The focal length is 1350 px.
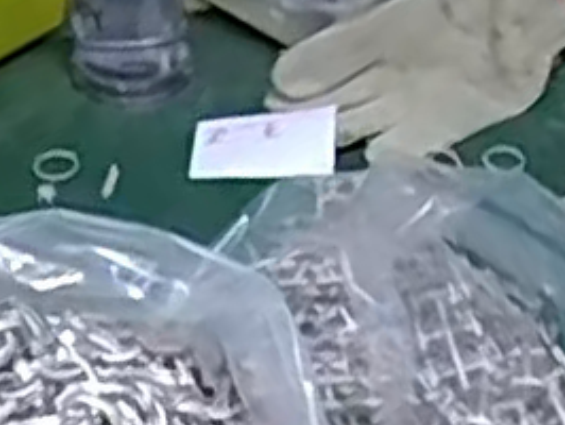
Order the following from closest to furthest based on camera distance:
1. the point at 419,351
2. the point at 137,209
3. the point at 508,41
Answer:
the point at 419,351, the point at 137,209, the point at 508,41

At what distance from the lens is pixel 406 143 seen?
697 millimetres

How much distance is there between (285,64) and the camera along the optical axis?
727 mm

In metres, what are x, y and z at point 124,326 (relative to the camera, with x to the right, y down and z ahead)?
(-0.052, 0.037, 0.450)

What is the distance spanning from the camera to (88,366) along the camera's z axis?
1.431 ft

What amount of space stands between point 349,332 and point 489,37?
0.264m

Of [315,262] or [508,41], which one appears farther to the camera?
[508,41]

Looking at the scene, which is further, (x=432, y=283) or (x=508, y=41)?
(x=508, y=41)

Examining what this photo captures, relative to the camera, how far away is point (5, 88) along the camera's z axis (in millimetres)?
773

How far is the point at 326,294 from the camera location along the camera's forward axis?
1.839 feet

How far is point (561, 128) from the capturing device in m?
0.721

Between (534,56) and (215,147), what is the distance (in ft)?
0.603

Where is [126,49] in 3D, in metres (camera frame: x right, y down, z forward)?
(-0.085, -0.089, 0.747)

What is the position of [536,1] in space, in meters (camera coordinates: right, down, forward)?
(0.142, -0.118, 0.750)

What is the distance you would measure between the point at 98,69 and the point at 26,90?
0.048m

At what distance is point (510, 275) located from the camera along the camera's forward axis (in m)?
0.560

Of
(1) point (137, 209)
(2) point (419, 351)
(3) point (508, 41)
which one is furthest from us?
(3) point (508, 41)

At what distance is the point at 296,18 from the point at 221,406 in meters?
0.385

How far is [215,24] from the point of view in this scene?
82.2 centimetres

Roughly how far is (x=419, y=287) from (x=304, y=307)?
5.1 centimetres

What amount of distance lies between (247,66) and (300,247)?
0.239 m

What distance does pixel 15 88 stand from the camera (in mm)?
773
